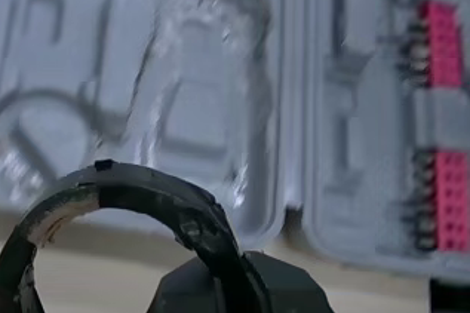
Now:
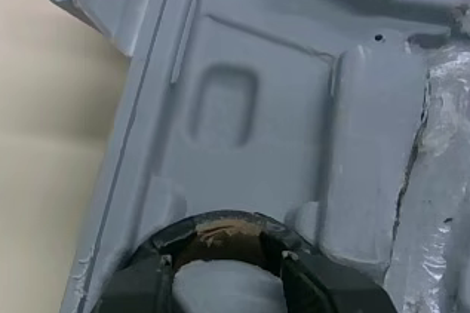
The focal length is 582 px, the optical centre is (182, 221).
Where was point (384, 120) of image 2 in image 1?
[132, 36]
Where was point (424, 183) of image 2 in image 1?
[152, 71]
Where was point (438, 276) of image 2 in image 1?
[155, 120]
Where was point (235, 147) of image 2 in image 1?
[50, 43]
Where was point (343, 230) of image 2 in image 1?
[108, 94]
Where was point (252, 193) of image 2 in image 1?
[62, 72]
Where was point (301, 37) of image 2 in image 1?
out of view
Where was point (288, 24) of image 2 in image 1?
out of view
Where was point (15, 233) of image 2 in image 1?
out of view
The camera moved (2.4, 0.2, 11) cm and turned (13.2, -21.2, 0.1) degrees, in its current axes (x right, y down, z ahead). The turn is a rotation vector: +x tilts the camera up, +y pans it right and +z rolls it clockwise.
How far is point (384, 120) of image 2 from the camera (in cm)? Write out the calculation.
In image 1: (132, 36)
Lens distortion: small
Corrected for the turn = (132, 36) rotated by (-13.2, 21.2, -0.1) degrees = (350, 173)
Disparity in y = 173 - 120 = 53 px
Pixels from centre = 173 - 221 = -48 px
Depth = (focal length * move down - pixels from centre * move ahead) / disparity = (582 * 0.2 - (-48) * 11) / 53 = (116.4 - (-528)) / 53 = 644.4 / 53 = 12.2 cm
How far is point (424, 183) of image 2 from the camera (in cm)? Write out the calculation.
In image 1: (152, 71)
Lens distortion: small
Corrected for the turn = (152, 71) rotated by (-13.2, 21.2, -0.1) degrees = (372, 206)
Disparity in x = 372 - 424 = -52 px
Pixels from centre = 372 - 182 = 190 px
Depth = (focal length * move right - pixels from centre * move ahead) / disparity = (582 * 2.4 - 190 * 11) / (-52) = (1396.8 - 2090) / (-52) = -693.2 / (-52) = 13.3 cm
